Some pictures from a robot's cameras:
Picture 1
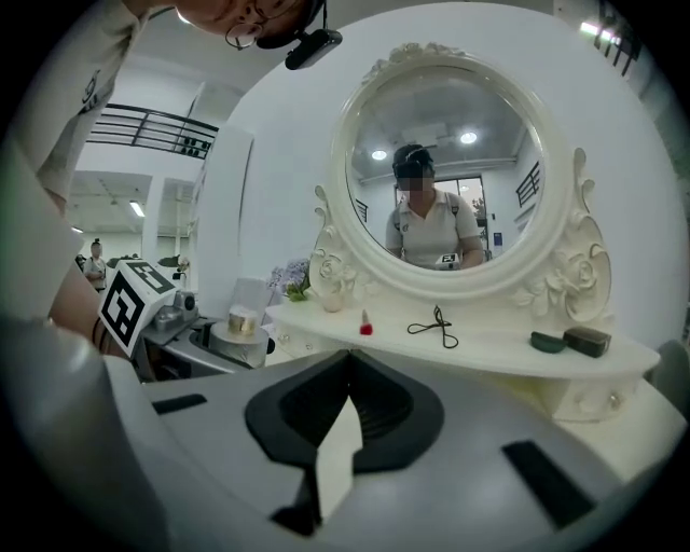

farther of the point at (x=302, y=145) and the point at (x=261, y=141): The point at (x=261, y=141).
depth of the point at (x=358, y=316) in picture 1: 32.6 centimeters.
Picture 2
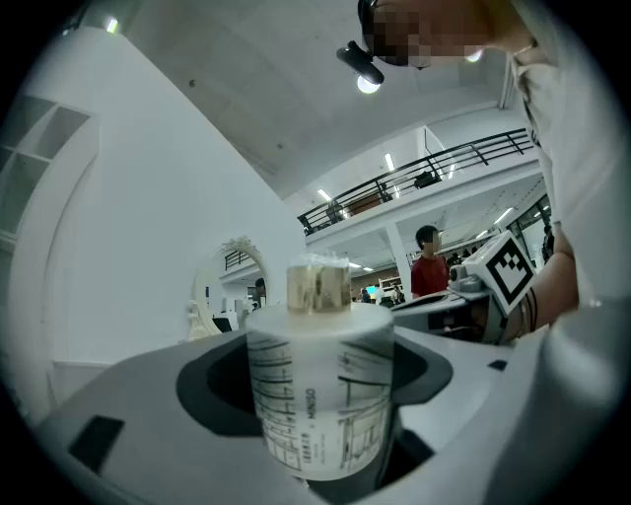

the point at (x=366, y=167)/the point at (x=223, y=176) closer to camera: The point at (x=223, y=176).
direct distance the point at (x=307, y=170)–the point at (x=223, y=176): 431.7 centimeters.
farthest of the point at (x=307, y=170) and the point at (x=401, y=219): The point at (x=307, y=170).
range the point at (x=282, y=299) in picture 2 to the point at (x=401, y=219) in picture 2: 282.3 centimeters.
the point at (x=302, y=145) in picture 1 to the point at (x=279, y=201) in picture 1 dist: 23.8 centimeters.
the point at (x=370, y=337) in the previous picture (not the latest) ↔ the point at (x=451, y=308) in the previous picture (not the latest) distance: 15.3 centimeters.
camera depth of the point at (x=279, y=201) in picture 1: 61.3 centimeters.
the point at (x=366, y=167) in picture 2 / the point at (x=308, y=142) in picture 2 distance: 206.3 centimeters.
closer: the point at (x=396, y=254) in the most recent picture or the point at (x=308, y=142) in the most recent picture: The point at (x=396, y=254) in the most recent picture.
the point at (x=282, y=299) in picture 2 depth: 111.8 centimeters.
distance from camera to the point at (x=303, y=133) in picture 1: 52.8 centimeters.
